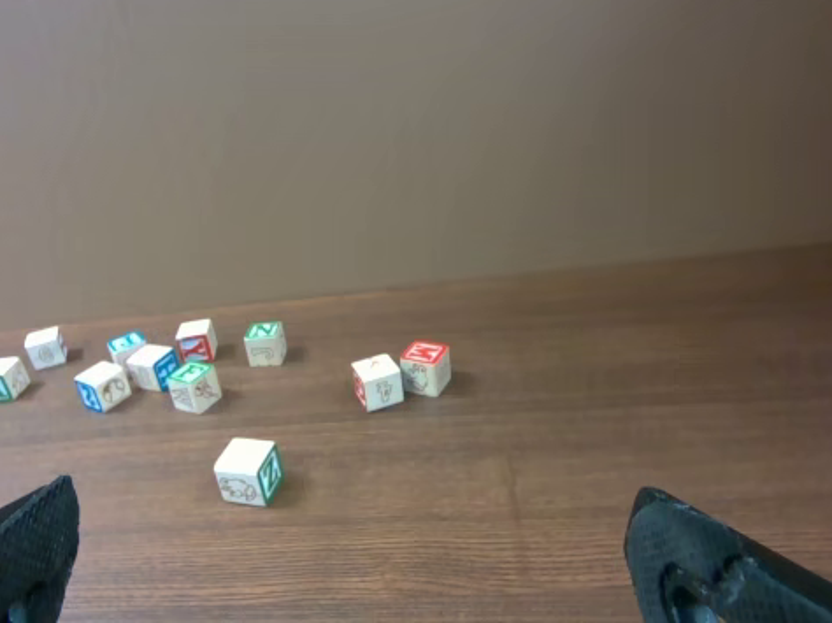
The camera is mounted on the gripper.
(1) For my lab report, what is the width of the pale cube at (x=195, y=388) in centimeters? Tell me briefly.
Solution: roughly 4.0 cm
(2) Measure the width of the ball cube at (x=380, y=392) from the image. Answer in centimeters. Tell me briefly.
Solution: Just about 3.5 cm.
